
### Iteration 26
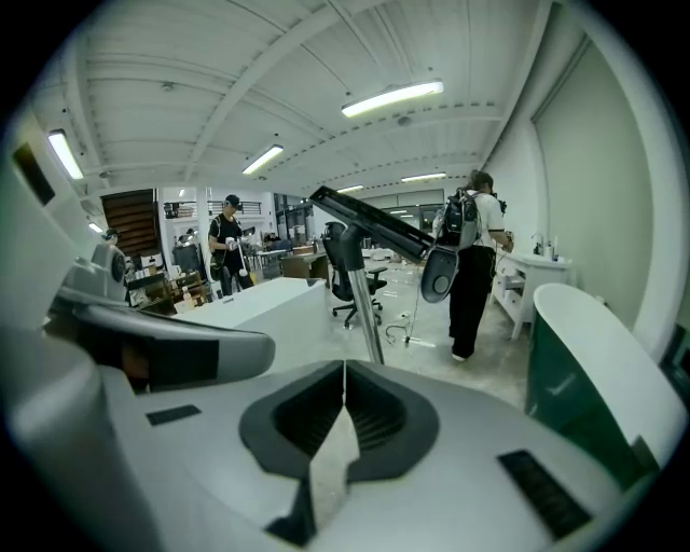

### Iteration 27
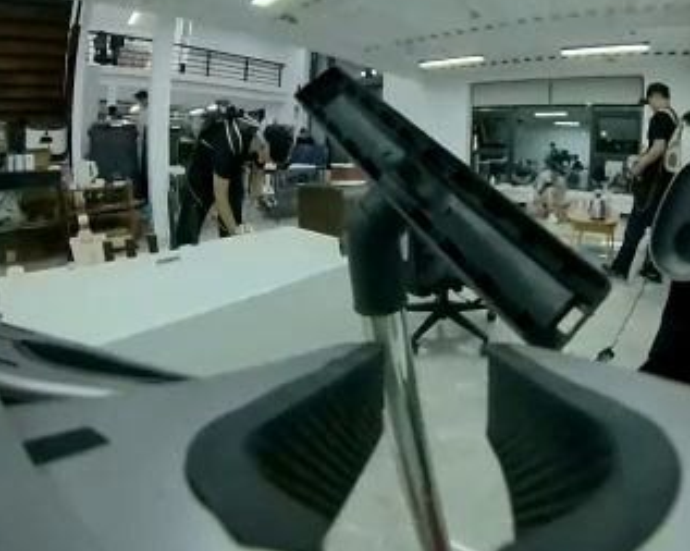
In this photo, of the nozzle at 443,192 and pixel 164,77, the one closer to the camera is the nozzle at 443,192.
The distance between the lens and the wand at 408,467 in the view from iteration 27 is 0.27 meters.
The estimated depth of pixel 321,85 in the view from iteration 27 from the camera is 0.25 meters.
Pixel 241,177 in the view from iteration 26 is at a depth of 3.36 meters.
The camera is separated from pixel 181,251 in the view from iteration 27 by 1.58 meters.
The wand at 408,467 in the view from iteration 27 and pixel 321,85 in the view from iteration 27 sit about 0.32 meters from each other.
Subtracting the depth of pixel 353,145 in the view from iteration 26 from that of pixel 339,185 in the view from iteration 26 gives 2.03 meters.
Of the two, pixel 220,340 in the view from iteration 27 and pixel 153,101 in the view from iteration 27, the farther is pixel 153,101 in the view from iteration 27.
